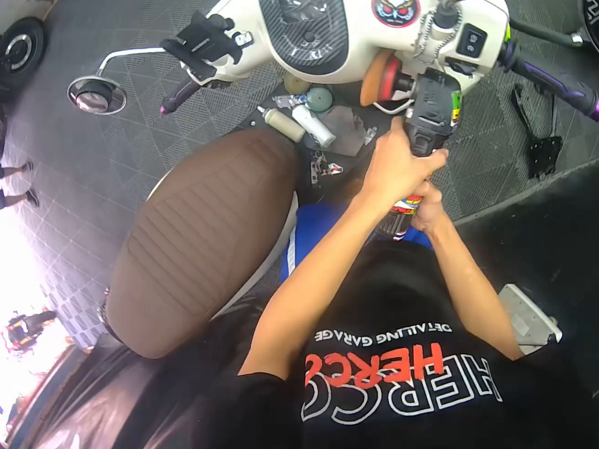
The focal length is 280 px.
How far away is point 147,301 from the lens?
646 mm

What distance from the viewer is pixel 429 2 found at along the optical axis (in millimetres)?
181

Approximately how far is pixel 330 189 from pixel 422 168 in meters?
0.694

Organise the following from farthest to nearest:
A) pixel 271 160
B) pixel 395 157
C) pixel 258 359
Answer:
pixel 271 160 → pixel 395 157 → pixel 258 359

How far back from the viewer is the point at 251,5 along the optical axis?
25.2 centimetres

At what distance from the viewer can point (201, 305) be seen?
2.179 ft

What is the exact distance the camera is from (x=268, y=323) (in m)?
0.341

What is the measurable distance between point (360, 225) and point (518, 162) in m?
1.325

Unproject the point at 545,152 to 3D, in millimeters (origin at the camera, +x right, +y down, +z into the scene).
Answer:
(1263, -406, 1016)

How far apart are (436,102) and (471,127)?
1109 mm

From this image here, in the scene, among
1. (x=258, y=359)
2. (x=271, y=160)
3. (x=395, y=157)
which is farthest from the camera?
(x=271, y=160)

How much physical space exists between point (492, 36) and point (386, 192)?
0.228m

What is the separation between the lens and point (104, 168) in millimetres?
1515

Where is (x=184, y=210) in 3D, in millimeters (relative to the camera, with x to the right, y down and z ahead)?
(-280, -35, 644)

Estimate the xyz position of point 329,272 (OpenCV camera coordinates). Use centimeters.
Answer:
(3.6, 5.8, 34.1)

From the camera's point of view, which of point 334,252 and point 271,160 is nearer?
point 334,252

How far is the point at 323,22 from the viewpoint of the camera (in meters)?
0.246

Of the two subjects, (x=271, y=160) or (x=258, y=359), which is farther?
(x=271, y=160)

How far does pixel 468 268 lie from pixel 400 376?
9.48 inches

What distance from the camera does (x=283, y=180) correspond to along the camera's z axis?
67.8cm

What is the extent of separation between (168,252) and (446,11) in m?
0.707

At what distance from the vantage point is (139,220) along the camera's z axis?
652 millimetres
